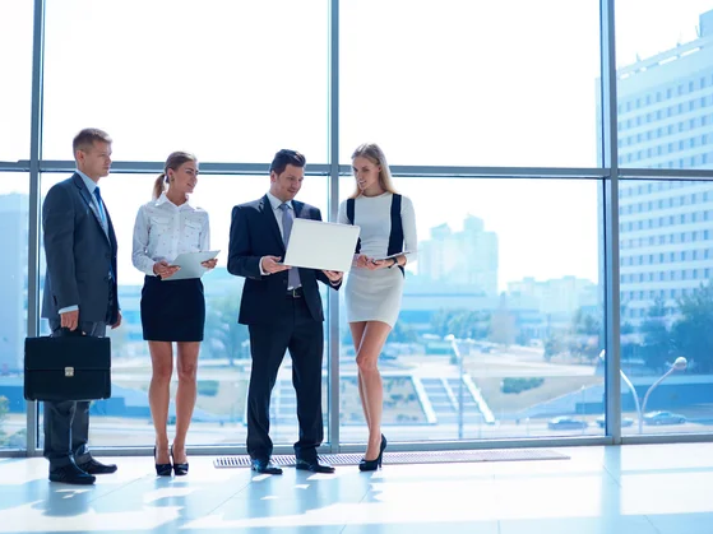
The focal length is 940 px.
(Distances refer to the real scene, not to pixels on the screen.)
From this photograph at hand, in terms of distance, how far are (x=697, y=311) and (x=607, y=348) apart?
59 cm

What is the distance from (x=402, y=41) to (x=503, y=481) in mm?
2367

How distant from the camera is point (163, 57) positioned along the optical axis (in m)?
4.85

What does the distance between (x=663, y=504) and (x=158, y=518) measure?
70.6 inches

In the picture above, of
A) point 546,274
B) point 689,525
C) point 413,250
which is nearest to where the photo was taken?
point 689,525

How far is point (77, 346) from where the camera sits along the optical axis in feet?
12.7

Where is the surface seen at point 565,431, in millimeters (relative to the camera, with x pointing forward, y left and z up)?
(5123, -1139, -896)

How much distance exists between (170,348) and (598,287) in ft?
7.79

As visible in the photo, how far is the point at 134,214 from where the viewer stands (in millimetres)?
4870

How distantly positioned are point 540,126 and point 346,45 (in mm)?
1129

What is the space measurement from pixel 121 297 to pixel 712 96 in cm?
341

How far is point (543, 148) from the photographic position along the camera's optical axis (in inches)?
199

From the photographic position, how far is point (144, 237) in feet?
13.8

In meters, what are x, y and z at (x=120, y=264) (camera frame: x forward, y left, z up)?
(4.89, 1.23, 0.01)

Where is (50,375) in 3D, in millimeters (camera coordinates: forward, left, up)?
(3869, 1263, -447)

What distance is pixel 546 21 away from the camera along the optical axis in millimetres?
5091

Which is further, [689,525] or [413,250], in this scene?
[413,250]

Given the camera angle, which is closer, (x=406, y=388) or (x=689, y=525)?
(x=689, y=525)

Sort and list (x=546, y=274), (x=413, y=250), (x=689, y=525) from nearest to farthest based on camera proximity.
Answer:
(x=689, y=525)
(x=413, y=250)
(x=546, y=274)

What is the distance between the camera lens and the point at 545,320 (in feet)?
16.7

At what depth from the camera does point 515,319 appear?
508 cm

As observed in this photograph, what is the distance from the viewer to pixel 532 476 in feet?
13.4
